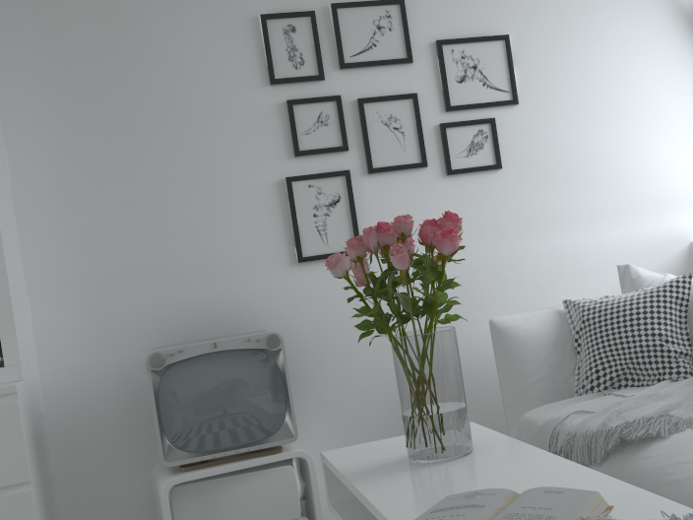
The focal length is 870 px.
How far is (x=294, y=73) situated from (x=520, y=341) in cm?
124

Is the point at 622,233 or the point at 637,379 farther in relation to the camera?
the point at 622,233

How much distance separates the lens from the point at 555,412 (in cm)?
268

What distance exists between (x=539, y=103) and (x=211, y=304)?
4.77ft

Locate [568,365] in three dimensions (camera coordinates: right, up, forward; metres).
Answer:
(0.76, -0.36, 2.94)

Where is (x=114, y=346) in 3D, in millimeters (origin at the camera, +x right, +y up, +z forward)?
(-777, -290, 2985)

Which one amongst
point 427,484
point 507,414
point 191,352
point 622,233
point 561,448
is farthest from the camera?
point 622,233

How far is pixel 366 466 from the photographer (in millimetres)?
2145

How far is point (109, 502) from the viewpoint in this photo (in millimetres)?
2957

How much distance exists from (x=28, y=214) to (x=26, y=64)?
1.63 ft

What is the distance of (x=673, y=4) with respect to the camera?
11.4 ft

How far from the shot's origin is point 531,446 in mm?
2066

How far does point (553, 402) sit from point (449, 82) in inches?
48.6

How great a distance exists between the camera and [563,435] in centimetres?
247

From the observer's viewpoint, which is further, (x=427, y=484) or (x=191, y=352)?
(x=191, y=352)

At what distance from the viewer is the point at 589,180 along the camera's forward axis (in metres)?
3.35

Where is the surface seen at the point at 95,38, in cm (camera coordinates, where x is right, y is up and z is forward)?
(-84, 75, 302)

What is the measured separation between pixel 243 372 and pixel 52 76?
3.94 ft

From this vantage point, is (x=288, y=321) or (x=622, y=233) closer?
(x=288, y=321)

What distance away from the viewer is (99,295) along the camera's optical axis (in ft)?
9.79

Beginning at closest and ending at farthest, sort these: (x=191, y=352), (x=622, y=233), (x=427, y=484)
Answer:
1. (x=427, y=484)
2. (x=191, y=352)
3. (x=622, y=233)

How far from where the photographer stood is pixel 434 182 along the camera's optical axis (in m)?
3.23

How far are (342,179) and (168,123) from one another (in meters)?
0.63
